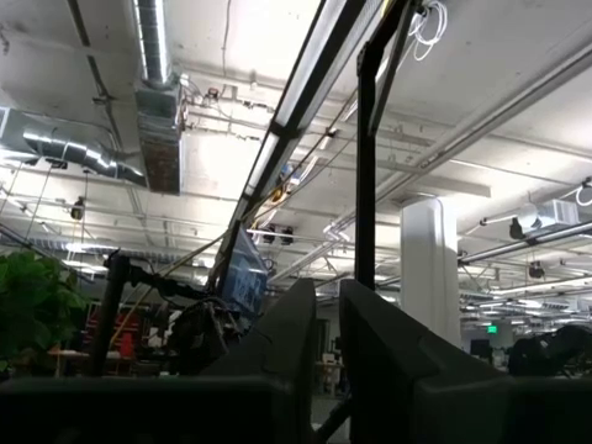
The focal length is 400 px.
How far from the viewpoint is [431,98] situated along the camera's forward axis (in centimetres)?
286.8

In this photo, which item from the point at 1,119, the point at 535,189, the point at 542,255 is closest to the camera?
the point at 1,119

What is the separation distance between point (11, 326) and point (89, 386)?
0.56m

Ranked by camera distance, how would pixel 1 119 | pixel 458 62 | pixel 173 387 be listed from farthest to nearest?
pixel 1 119
pixel 458 62
pixel 173 387

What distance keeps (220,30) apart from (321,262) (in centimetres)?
359.6

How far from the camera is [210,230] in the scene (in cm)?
541.2

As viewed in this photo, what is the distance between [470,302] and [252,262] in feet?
16.45

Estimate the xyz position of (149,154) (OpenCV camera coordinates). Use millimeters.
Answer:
(-1267, -582, 3449)

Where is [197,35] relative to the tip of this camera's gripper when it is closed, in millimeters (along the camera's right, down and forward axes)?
(-613, -1169, 2341)

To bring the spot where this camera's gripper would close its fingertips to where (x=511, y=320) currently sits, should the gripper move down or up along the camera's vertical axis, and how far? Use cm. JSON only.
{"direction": "down", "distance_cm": 134.5}

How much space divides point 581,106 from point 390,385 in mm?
3488

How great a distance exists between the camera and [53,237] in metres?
5.30

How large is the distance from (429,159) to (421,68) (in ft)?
3.48

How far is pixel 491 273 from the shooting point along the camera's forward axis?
5.62 meters

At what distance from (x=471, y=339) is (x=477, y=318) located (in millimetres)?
315

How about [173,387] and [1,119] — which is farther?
[1,119]

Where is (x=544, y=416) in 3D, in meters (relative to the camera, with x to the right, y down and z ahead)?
(0.023, 0.018, 0.036)

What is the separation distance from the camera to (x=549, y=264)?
5.46 metres

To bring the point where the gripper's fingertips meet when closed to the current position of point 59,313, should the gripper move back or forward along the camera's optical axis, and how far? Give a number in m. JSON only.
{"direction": "forward", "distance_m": 0.428}

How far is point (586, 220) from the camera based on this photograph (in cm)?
418.0

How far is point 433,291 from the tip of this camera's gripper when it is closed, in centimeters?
405.5

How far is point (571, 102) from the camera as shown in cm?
279.1

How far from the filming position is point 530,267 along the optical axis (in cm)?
550.3

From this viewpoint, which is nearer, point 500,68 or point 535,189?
point 500,68

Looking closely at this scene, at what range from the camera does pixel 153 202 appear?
4.90 meters

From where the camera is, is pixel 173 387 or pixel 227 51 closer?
pixel 173 387

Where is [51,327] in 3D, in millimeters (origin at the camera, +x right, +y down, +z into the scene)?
(-327, 141, 524)
